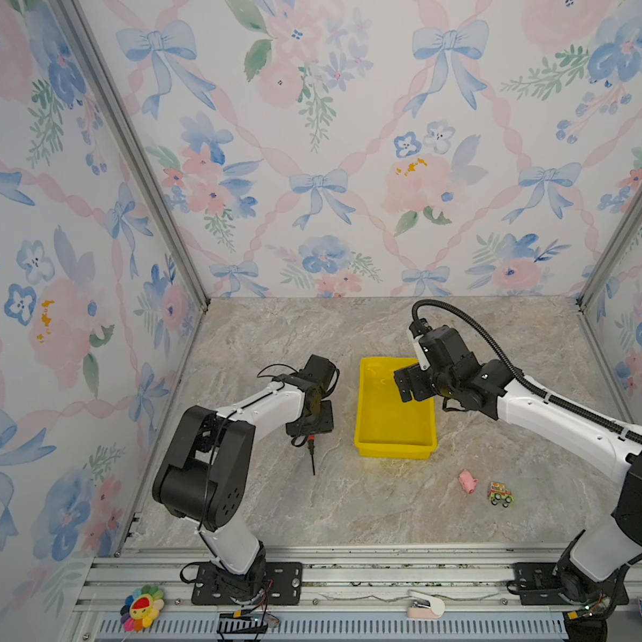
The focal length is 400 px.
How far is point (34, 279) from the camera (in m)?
0.624
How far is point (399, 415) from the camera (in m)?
0.944
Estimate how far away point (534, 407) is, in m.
0.539
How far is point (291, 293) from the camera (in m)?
1.245
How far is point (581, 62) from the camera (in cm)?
78.0
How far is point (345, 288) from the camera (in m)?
1.229
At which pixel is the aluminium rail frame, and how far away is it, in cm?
(349, 593), 75.4 cm
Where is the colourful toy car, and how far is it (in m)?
(497, 493), 0.840 m
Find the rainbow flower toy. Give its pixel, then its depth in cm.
(144, 605), 72.4 cm
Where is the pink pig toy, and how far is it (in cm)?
(466, 479), 86.0 cm
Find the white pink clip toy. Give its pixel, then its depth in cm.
(422, 606), 71.5 cm
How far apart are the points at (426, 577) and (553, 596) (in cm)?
23.3
